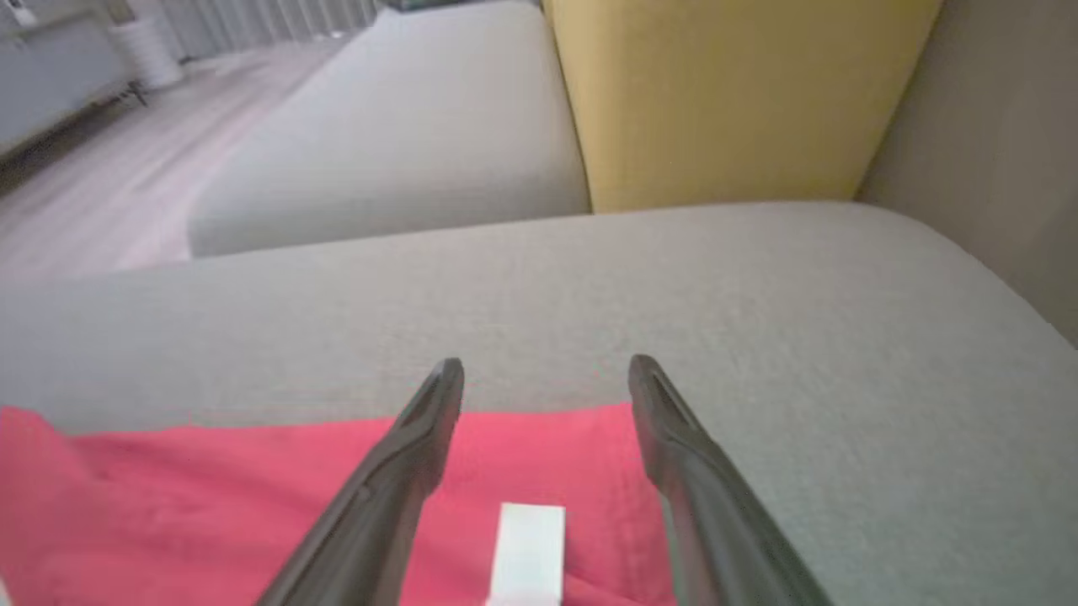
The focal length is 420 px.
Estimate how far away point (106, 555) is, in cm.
17.5
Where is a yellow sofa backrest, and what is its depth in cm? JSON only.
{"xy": [735, 93], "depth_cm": 38.1}
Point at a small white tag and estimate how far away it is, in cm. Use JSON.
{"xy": [529, 550], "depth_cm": 16.0}
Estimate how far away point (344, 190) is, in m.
0.52
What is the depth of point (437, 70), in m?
0.74
